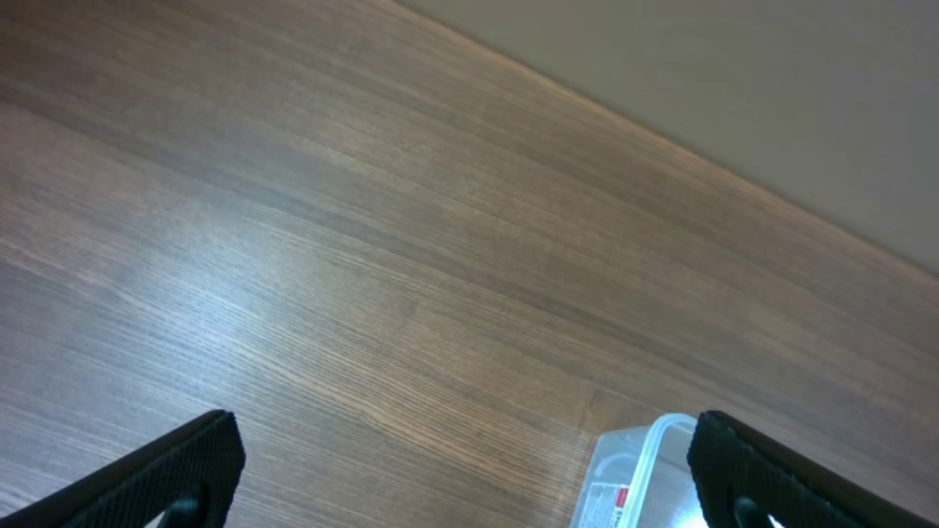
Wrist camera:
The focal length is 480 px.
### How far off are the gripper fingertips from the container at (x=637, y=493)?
approx. 22.7 centimetres

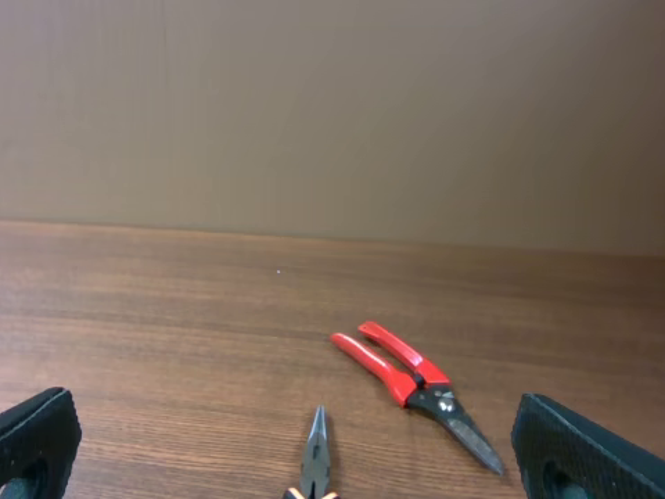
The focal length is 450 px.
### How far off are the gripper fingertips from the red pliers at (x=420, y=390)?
approx. 29.0 centimetres

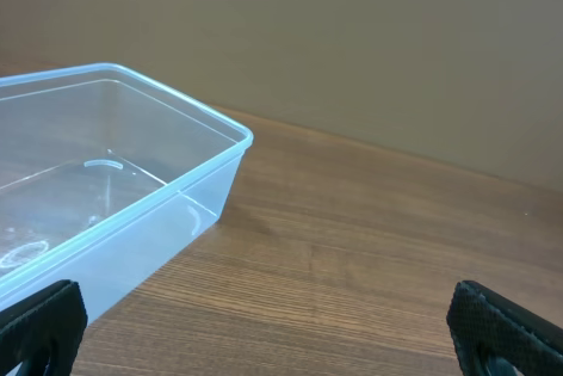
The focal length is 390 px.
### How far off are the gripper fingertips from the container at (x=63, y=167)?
approx. 36.0 centimetres

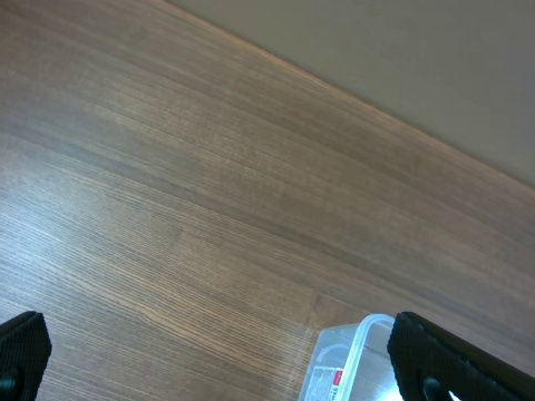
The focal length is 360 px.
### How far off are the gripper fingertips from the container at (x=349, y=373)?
approx. 22.9 centimetres

